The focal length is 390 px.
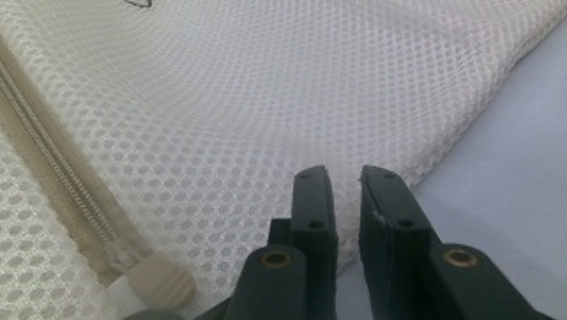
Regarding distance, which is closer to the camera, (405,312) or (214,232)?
(405,312)

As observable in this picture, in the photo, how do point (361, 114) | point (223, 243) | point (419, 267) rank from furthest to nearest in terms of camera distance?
point (361, 114) > point (223, 243) > point (419, 267)

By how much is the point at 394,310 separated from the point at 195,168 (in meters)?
0.088

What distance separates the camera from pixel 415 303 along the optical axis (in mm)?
74

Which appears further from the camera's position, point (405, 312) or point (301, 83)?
point (301, 83)

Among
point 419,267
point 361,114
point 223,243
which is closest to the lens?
point 419,267

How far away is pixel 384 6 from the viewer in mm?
210

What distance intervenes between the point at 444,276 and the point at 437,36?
0.163 m

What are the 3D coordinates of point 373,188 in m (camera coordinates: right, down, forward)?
(0.022, 0.007, 0.091)

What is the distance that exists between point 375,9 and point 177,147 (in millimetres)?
135

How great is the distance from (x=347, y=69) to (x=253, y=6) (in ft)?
0.245

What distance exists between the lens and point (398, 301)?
2.95 inches

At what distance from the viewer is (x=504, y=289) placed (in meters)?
0.058

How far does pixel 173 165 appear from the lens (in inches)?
5.53

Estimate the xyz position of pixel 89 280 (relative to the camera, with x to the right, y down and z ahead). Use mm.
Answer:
(-52, 33, 106)

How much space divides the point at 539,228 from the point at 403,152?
0.187 ft

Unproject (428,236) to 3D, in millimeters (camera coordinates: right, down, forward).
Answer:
(28, 15, 73)

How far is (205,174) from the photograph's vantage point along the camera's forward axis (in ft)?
0.454

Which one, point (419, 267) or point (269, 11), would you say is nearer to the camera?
point (419, 267)

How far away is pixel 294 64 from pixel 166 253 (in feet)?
0.401

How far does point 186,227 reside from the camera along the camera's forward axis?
0.401 feet

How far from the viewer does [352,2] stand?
21.8 centimetres

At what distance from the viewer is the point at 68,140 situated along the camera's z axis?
151 mm
